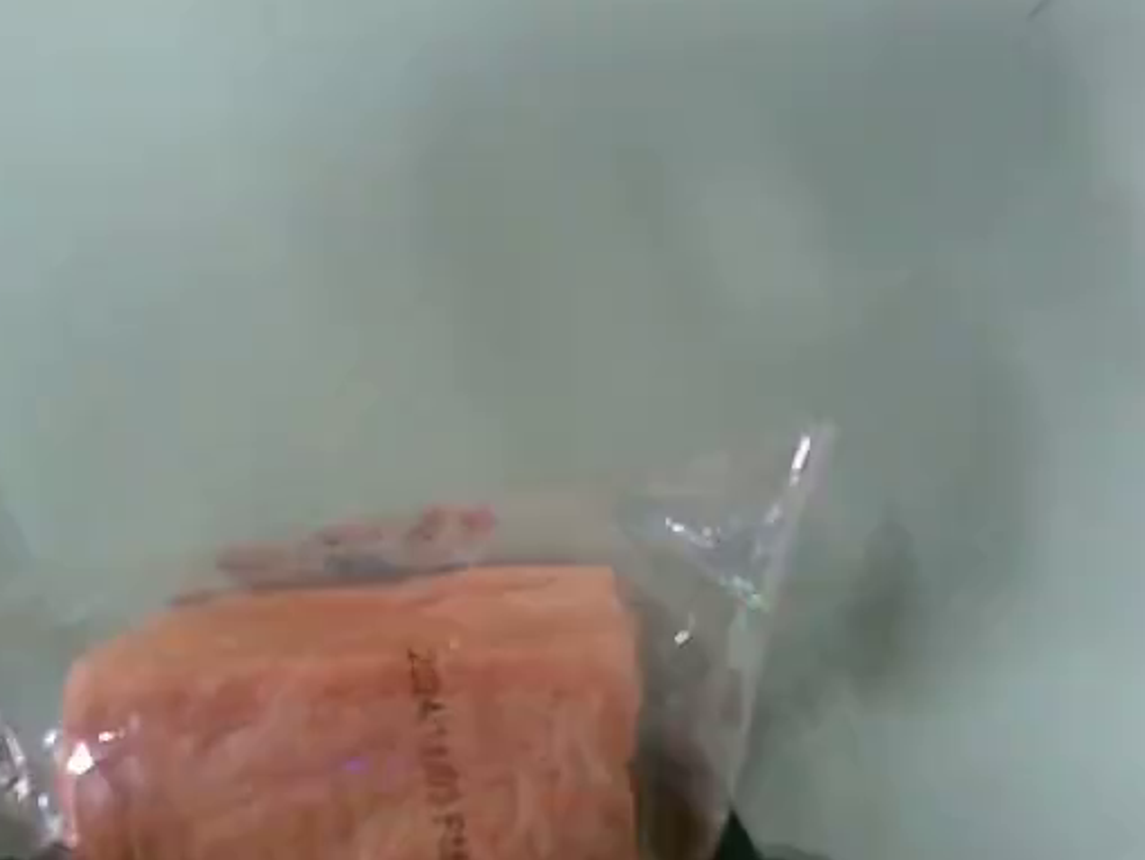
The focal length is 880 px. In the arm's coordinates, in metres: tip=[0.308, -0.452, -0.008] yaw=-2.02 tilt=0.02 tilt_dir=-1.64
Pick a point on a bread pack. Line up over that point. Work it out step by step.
Bread pack: at (367, 773)
Going straight down, the gripper lands at: (425, 763)
Gap right in the image ≈ -0.004 m
Gap up in the image ≈ 0.022 m
Image right, in the arm's axes = (cos(yaw), sin(yaw)) = (cos(-2.02), sin(-2.02)) = (-0.434, -0.901)
Image up, in the arm's axes = (-sin(yaw), cos(yaw)) = (0.901, -0.434)
Move = gap right · image right + gap up · image up = -0.004 · (-0.434, -0.901) + 0.022 · (0.901, -0.434) = (0.022, -0.006) m
New position = tip + move = (0.308, -0.452) + (0.022, -0.006) = (0.330, -0.458) m
Length of the move = √(0.022² + (-0.006)²) = 0.023 m
Already lined up (within 0.02 m)? 0.023 ≥ 0.02, so no
